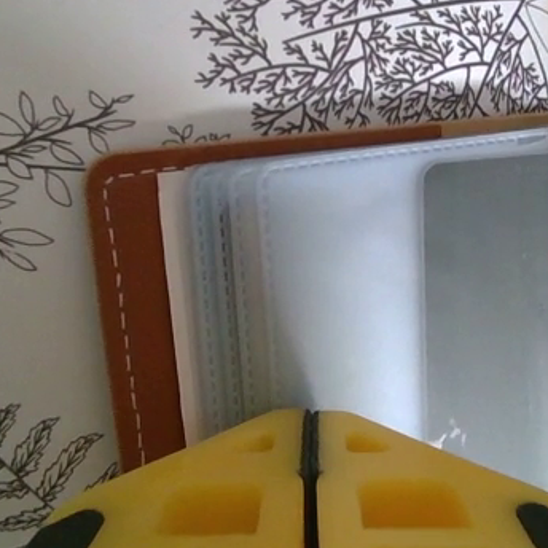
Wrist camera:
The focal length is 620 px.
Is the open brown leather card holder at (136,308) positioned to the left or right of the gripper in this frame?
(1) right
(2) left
(2)
